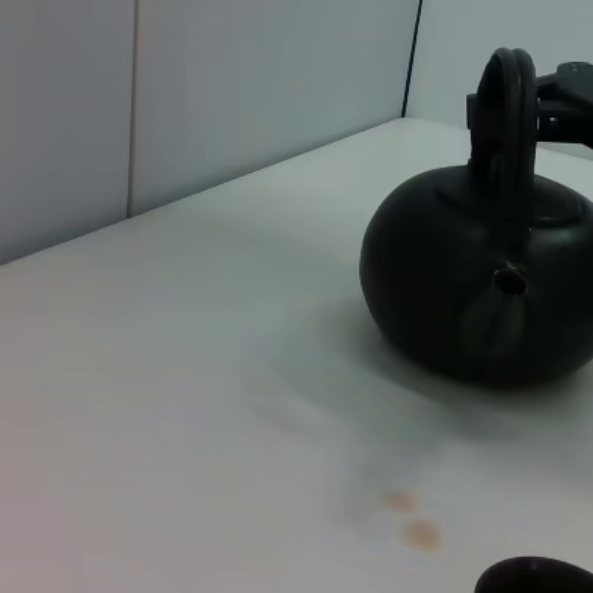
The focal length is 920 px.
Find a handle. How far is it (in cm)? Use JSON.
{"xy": [504, 113], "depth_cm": 40.5}
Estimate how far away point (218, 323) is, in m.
0.483
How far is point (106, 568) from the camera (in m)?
0.316
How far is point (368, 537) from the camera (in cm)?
34.4
